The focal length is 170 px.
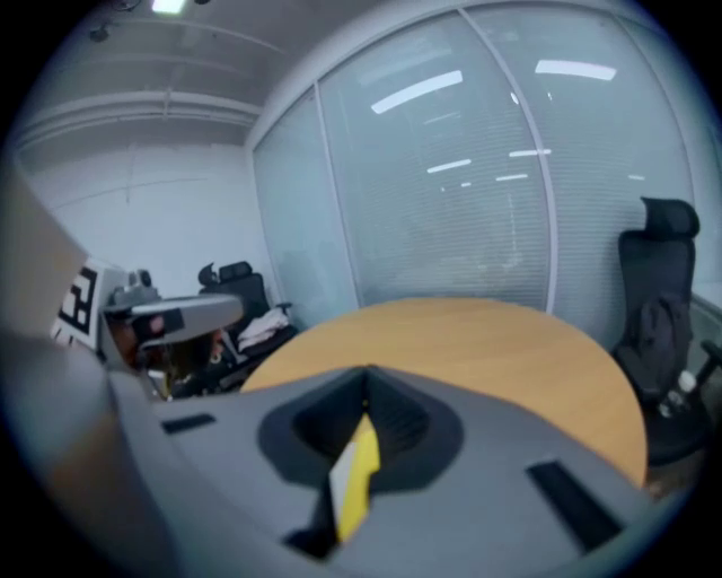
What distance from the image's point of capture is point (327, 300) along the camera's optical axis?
53.21 inches

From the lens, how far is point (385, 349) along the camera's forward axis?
1.592ft

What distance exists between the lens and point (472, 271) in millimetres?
698

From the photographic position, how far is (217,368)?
103.9 centimetres

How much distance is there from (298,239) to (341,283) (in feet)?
1.795

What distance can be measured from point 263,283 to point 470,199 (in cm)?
186.0

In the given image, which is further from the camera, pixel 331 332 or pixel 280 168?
pixel 280 168

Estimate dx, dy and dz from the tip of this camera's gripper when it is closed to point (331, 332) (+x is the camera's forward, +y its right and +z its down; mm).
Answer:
(554, -122, 136)

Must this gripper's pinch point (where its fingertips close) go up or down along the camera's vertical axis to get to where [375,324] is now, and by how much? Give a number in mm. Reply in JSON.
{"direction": "down", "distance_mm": 104}

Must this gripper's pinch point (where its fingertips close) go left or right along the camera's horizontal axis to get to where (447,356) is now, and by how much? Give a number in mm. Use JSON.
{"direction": "right", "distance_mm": 222}

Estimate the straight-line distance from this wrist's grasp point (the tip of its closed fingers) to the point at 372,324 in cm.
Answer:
57.4

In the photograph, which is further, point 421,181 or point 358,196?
point 358,196

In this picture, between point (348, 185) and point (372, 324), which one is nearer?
point (372, 324)

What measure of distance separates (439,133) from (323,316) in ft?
4.840

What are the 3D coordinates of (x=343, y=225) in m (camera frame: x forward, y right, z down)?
(1.031, -0.124, -0.378)

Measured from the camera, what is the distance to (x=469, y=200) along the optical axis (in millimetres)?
616

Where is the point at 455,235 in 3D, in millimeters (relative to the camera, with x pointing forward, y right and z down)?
(700, 416, -226)

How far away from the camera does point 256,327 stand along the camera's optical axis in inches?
55.37

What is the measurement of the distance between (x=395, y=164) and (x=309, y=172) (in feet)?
2.190

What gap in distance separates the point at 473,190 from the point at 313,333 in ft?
2.990

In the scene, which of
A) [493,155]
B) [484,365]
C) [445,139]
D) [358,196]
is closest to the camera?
[484,365]

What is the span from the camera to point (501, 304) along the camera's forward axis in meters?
0.583

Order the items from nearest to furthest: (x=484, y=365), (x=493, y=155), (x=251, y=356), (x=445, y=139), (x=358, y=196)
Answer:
(x=484, y=365) < (x=493, y=155) < (x=445, y=139) < (x=358, y=196) < (x=251, y=356)

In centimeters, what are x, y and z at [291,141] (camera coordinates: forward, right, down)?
(106.4, -57.4, -115.2)

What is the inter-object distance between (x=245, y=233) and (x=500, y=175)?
6.952 ft

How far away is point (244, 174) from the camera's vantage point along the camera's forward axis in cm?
152.2

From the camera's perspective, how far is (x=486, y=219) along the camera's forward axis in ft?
1.968
